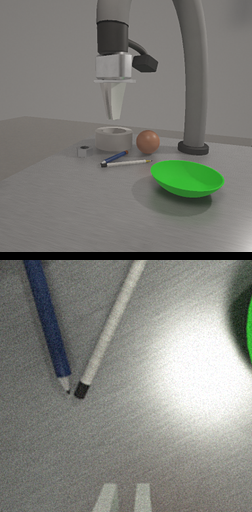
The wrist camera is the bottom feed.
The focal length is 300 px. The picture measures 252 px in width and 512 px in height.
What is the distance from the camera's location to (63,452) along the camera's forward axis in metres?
0.250

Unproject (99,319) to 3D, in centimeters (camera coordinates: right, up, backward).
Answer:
(-1.9, 4.7, -21.8)

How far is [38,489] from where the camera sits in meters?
0.261

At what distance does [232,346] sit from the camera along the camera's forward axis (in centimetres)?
21.7

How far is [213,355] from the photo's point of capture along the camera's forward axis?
22.0 cm

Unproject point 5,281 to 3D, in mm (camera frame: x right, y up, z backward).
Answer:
(-81, 70, -214)

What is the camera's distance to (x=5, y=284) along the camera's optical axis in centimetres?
21.5

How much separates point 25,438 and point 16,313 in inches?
3.83

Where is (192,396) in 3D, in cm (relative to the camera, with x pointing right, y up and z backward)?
(5.1, -0.8, -23.0)

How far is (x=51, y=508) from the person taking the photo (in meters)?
0.266

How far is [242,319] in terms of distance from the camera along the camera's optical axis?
0.694ft

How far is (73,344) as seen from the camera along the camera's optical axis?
0.735 feet

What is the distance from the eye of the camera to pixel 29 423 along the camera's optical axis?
0.801 feet
